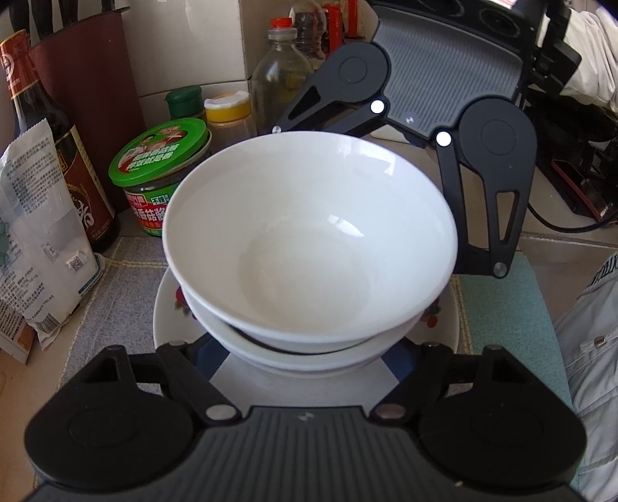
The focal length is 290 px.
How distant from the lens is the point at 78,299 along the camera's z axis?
19.2 centimetres

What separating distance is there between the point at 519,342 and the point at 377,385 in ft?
0.413

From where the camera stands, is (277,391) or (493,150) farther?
(277,391)

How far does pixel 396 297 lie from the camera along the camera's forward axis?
0.362 ft

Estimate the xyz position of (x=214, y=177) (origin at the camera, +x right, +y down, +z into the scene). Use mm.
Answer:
(-41, -37, 120)

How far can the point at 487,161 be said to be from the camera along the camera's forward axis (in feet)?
0.350

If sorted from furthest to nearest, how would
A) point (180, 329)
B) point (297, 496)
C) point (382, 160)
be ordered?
point (180, 329), point (382, 160), point (297, 496)

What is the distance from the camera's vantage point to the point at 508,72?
0.088 meters

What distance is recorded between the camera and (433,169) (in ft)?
1.081

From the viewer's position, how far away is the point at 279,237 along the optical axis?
14.4cm

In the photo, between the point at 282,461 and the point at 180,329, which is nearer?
the point at 282,461

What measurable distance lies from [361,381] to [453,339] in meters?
0.061

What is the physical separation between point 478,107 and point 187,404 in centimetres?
15.9

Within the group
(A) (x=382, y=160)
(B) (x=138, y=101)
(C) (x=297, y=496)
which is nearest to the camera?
(C) (x=297, y=496)

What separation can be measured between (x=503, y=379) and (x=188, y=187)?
13.9 centimetres

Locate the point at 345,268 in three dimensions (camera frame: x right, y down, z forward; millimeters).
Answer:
(19, 4, 136)

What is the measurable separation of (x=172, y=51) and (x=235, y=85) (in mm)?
89

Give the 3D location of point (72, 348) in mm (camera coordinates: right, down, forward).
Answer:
(-195, 74, 173)

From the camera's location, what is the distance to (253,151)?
12.8 centimetres

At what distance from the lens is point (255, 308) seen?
0.119 metres

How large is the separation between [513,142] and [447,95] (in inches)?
1.52

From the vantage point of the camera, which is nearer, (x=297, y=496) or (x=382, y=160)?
(x=297, y=496)

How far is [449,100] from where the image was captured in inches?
4.32
